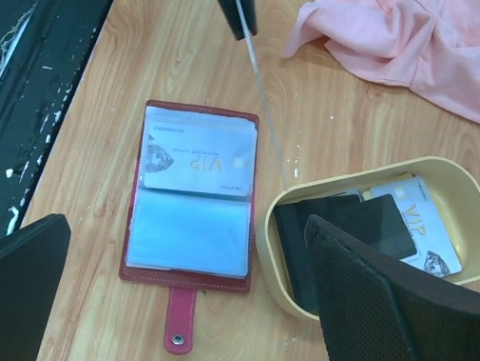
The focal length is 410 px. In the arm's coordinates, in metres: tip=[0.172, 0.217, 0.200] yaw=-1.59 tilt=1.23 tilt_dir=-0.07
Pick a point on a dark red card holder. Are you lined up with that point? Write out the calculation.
Dark red card holder: pixel (185, 282)
Spot straight below the gripper: (155, 279)
Gap right in the image ≈ 0.024 m
Gap up in the image ≈ -0.002 m
Image right, in the arm's axes = (cos(yaw), sin(yaw)) = (cos(-1.59), sin(-1.59)) = (-0.019, -1.000)
Image up, in the arm's axes = (-sin(yaw), cos(yaw)) = (1.000, -0.019)
Move = gap right × image right + gap up × image up = 0.024 × (-0.019, -1.000) + (-0.002) × (1.000, -0.019) = (-0.002, -0.024) m
Goal = tip + move = (0.172, 0.217) + (-0.002, -0.024) = (0.170, 0.193) m
Distance to move = √((-0.002)² + (-0.024)²) = 0.024 m
Lined up (within 0.02 m)? 0.024 ≥ 0.02, so no
